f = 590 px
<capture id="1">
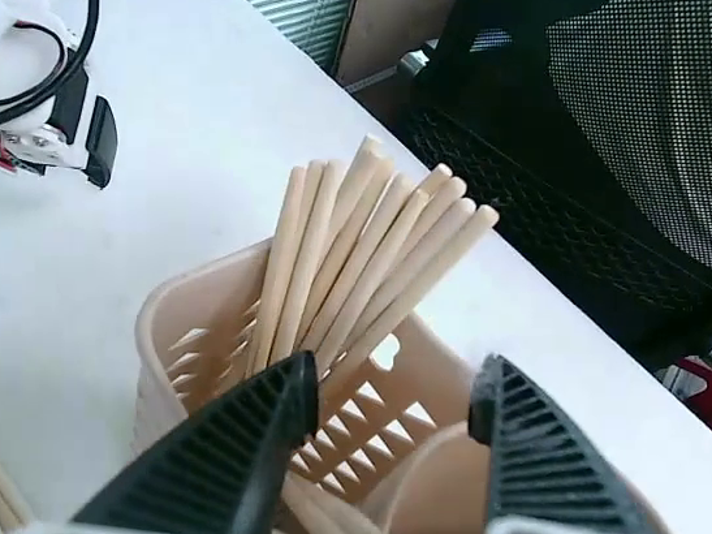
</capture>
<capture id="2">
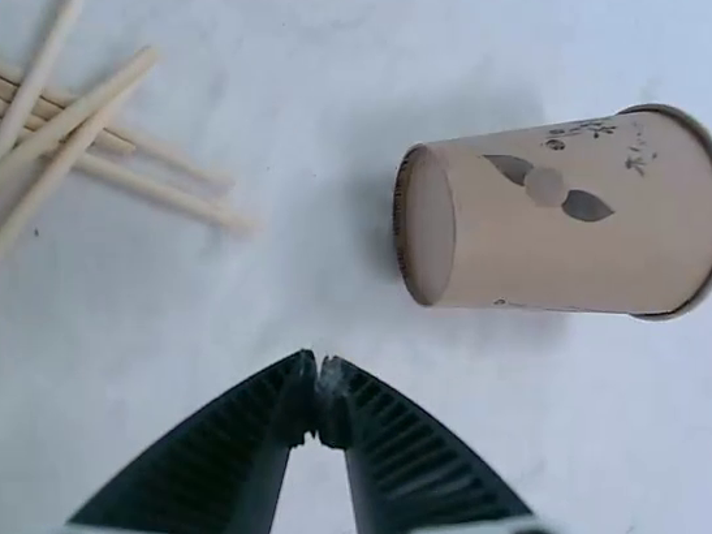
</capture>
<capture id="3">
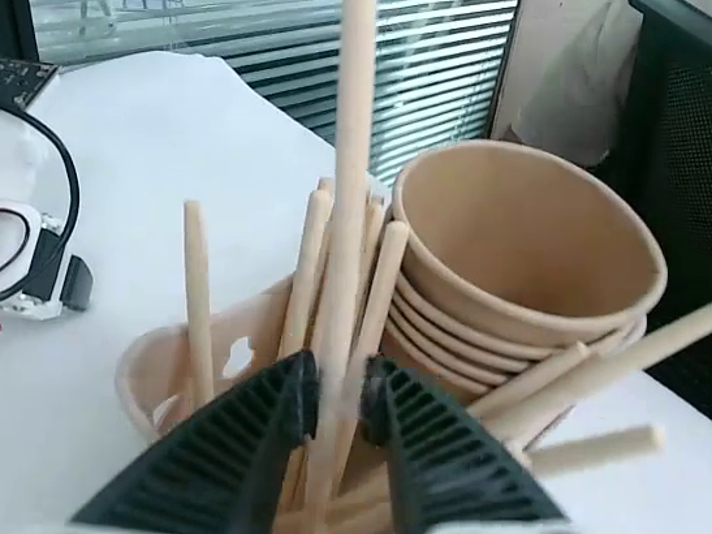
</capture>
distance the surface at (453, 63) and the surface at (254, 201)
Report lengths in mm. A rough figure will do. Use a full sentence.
The distance separating the surface at (453, 63) and the surface at (254, 201) is roughly 749 millimetres.
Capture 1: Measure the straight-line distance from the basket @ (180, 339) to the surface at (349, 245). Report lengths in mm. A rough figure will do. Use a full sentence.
Between the basket @ (180, 339) and the surface at (349, 245), the distance is 56 millimetres.
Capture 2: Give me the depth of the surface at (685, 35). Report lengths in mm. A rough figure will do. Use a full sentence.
The camera sees the surface at (685, 35) at a depth of 287 millimetres.
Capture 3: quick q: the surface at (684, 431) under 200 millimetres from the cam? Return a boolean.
false
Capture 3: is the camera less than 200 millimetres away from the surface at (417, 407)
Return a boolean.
true
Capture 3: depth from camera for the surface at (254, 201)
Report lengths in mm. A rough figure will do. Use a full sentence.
The distance from the camera to the surface at (254, 201) is 444 millimetres.
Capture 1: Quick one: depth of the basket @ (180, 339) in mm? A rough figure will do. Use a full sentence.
The camera sees the basket @ (180, 339) at a depth of 170 millimetres.
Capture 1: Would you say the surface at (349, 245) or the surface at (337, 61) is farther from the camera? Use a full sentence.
Comparing the surface at (349, 245) with the surface at (337, 61), the object at greater depth is the surface at (337, 61).
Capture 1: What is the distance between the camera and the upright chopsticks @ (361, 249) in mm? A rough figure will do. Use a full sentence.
The camera is separated from the upright chopsticks @ (361, 249) by 164 millimetres.
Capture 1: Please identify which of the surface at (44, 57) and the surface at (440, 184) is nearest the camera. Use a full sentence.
Checking the surface at (44, 57) against the surface at (440, 184), the one with less depth is the surface at (440, 184).
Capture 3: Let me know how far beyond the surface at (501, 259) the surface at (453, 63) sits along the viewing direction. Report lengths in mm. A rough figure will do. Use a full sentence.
Compared with the surface at (501, 259), the surface at (453, 63) is farther from the lens by 861 millimetres.
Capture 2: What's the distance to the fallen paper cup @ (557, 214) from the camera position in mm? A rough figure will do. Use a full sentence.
The fallen paper cup @ (557, 214) appears at a camera distance of 168 millimetres.
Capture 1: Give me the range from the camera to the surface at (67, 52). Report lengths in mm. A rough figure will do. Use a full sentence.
The surface at (67, 52) is at a depth of 212 millimetres.
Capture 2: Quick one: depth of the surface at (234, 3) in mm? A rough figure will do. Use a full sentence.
Along the camera's viewing axis, the surface at (234, 3) is 210 millimetres out.
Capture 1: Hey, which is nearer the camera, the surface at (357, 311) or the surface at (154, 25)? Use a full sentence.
The surface at (357, 311) and the surface at (154, 25) differ in depth, and the closer of them is the surface at (357, 311).
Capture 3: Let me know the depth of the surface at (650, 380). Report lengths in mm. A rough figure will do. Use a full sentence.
The distance between the camera and the surface at (650, 380) comes out to 375 millimetres.
